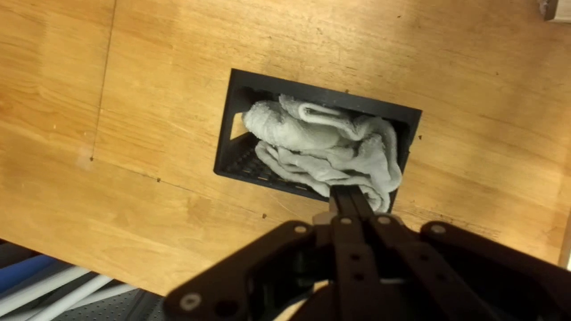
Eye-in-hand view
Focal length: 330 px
**Question:** How far back from the lens is the white cloth at <308, 134>? A rough figure will do.
**Answer:** 26 cm from the camera.

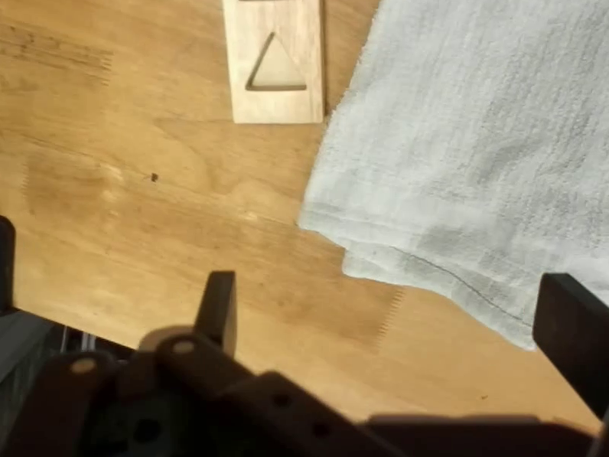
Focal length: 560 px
**Question:** How far back from the lens is the spot at pixel <434, 60>? A rough figure will do.
**Answer:** 30 cm from the camera.

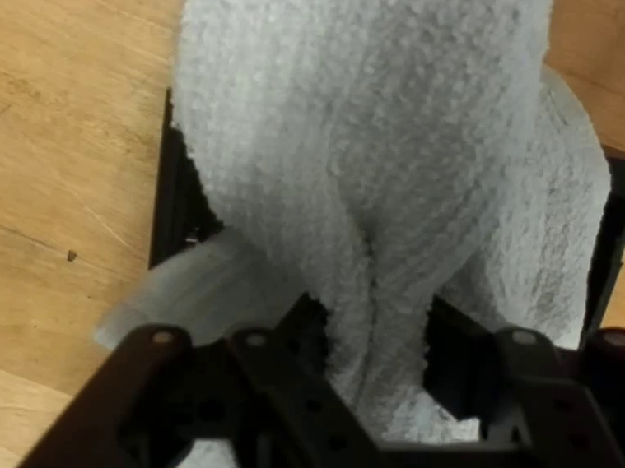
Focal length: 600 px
**Question:** How far back from the lens is the box at <623, 199>? A rough figure will do.
**Answer:** 18 cm from the camera.

